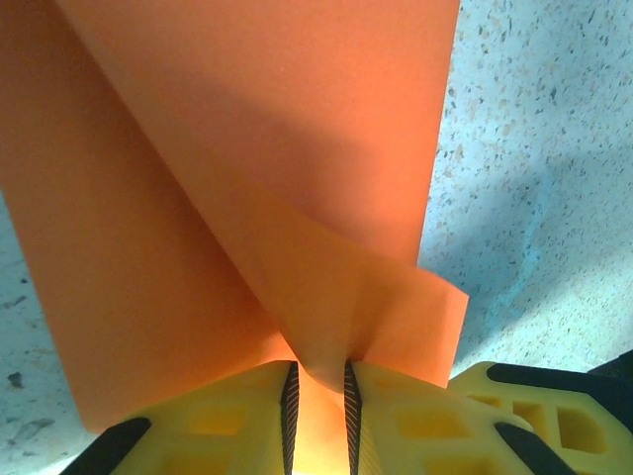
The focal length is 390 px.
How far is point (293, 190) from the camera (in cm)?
8.7
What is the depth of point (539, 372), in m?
0.114
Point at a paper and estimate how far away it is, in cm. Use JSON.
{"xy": [247, 147], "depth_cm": 7.8}
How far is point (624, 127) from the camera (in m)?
0.181
